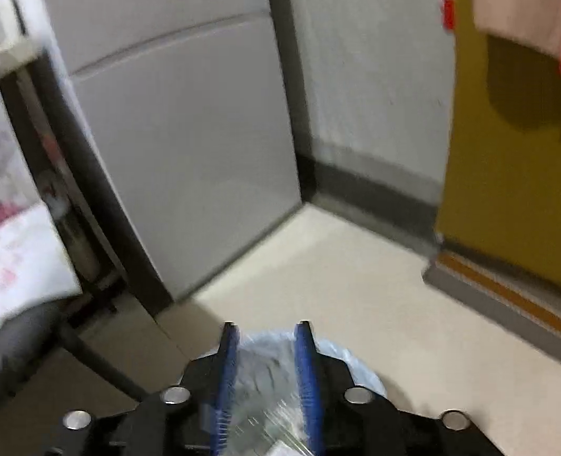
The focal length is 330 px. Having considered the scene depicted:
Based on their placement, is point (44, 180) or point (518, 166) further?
point (44, 180)

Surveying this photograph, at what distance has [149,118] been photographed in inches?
22.72

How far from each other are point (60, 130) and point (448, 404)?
3.334 ft

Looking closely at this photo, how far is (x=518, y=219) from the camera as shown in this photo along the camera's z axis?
1.851ft

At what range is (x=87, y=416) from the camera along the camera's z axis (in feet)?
0.193

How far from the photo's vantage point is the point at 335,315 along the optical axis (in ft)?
2.402

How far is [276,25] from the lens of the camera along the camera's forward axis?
2.619ft

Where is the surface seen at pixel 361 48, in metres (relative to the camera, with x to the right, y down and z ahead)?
(0.199, -0.438, 0.687)

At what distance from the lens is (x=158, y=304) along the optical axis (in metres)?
0.827

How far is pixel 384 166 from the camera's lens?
0.855m

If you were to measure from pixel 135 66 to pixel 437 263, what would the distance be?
2.755 feet

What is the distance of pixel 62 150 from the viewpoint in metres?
0.619

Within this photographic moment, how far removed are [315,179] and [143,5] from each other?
74.7 cm

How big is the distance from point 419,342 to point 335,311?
0.213 metres

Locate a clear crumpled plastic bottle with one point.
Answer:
(269, 426)

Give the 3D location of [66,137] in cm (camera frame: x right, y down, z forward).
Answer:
(-48.2, -21.8, 60.4)

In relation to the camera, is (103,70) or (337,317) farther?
(337,317)

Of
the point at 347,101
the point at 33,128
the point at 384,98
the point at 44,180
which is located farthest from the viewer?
the point at 347,101
